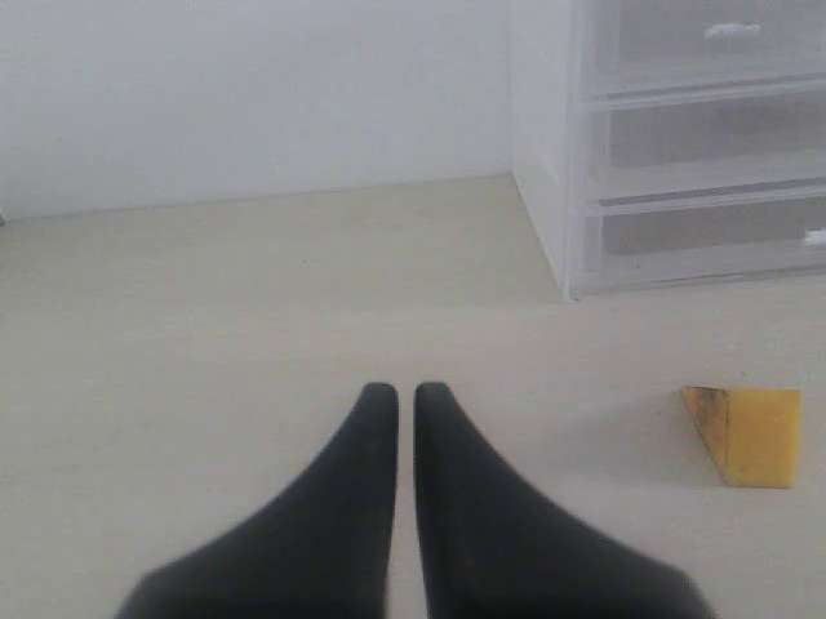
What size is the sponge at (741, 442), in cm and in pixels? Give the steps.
Physical size ≈ 5.1 cm
Edges: (741, 388), (741, 486)
Size in the image = 486 - 388 = 98 px
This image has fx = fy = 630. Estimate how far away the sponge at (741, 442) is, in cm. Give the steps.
Depth = focal length × physical size / size in the image = 630 × 5.1 / 98 = 32.8 cm
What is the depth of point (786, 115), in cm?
40.6
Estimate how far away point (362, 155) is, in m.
0.671
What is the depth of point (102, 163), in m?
0.676
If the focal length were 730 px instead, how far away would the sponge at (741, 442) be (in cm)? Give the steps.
Depth = focal length × physical size / size in the image = 730 × 5.1 / 98 = 38.0 cm
